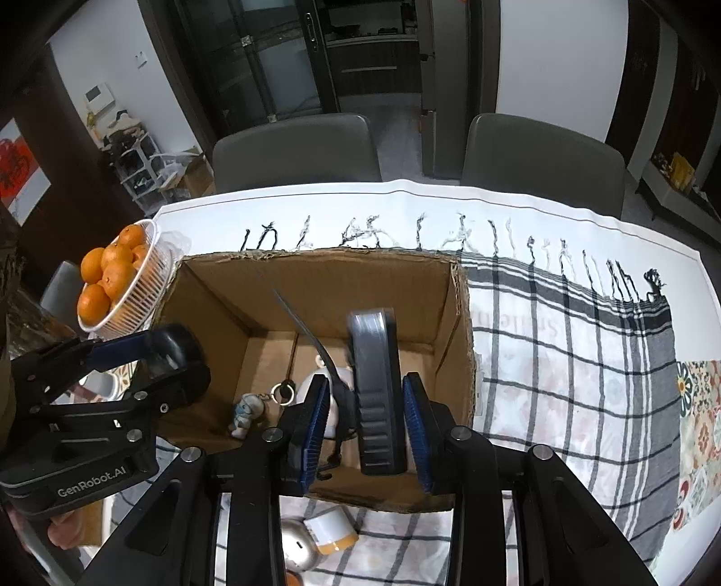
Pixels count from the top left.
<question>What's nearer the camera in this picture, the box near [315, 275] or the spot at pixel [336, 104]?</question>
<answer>Of the box near [315, 275] and the spot at pixel [336, 104], nearest the camera position is the box near [315, 275].</answer>
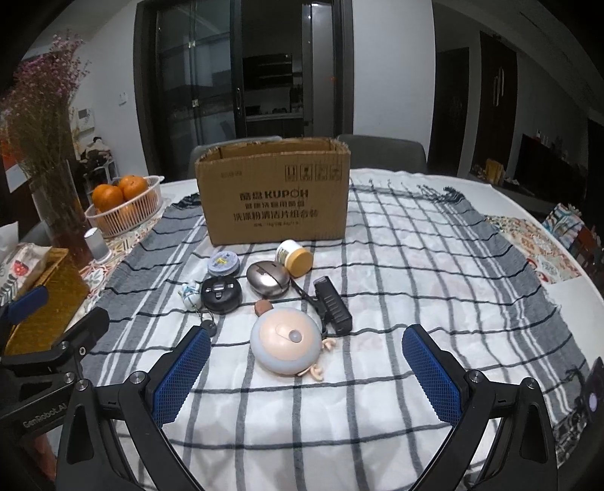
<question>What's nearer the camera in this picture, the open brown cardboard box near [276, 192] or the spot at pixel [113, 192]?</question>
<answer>Of the open brown cardboard box near [276, 192] and the spot at pixel [113, 192], nearest the camera position is the open brown cardboard box near [276, 192].</answer>
